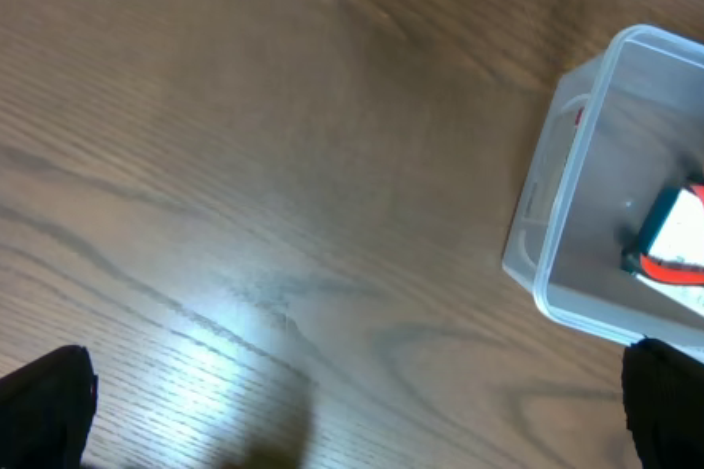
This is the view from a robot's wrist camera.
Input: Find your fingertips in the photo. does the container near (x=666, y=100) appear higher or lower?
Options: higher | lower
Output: higher
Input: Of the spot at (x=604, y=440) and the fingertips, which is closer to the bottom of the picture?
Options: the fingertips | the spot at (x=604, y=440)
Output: the spot at (x=604, y=440)
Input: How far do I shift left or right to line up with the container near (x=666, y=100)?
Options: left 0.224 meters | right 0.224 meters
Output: right 0.224 meters
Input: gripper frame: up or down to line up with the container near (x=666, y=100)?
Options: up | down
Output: down
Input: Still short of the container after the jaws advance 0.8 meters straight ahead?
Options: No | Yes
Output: No
